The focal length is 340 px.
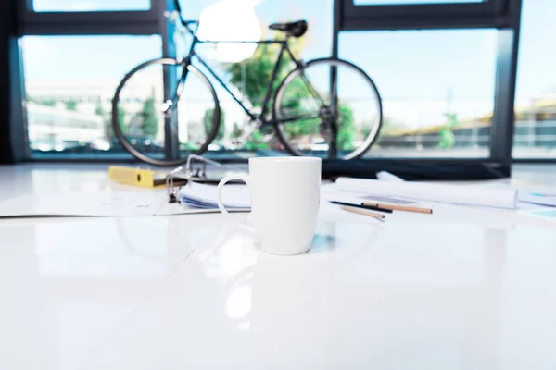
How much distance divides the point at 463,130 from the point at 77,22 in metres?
2.52

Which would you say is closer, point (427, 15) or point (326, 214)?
point (326, 214)

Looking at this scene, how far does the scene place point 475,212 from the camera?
734mm

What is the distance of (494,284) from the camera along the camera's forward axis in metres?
0.37

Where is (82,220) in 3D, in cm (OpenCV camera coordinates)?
(-37, 7, 66)

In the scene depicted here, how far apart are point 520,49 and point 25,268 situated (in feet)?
8.13

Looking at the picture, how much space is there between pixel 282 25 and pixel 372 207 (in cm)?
137

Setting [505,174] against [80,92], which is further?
[80,92]

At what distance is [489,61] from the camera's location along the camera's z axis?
2086 millimetres

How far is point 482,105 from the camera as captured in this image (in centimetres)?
214

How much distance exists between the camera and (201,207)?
727mm

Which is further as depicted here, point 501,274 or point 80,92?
point 80,92

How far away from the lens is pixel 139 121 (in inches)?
83.9

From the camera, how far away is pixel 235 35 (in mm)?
1849

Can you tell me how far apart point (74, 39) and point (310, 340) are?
2482 millimetres

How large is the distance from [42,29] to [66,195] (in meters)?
1.79

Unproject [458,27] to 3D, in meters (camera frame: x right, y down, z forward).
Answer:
(1.05, -0.92, 2.01)

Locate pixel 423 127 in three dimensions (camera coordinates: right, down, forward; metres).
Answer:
(0.98, -0.39, 2.30)

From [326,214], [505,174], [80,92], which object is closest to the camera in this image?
[326,214]

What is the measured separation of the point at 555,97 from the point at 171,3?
2436 mm

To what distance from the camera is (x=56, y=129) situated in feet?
7.53

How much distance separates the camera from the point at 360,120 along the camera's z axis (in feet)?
7.14

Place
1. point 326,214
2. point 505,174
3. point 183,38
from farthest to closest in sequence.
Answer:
point 183,38 → point 505,174 → point 326,214
